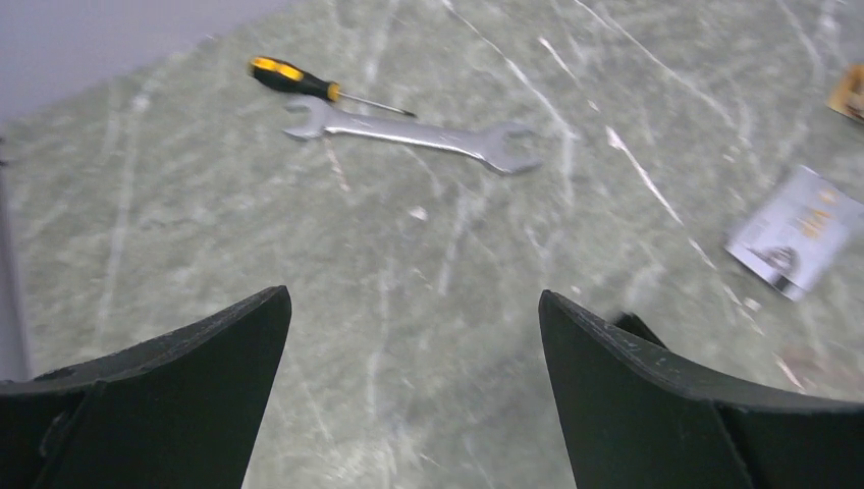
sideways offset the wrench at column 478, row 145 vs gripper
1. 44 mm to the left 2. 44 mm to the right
2
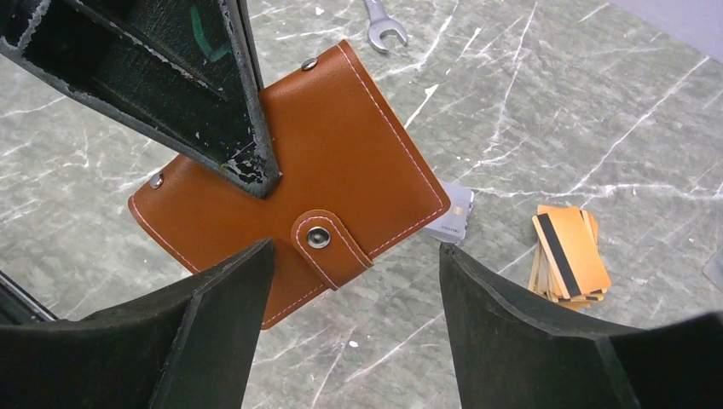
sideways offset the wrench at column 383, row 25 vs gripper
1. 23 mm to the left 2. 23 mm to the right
2
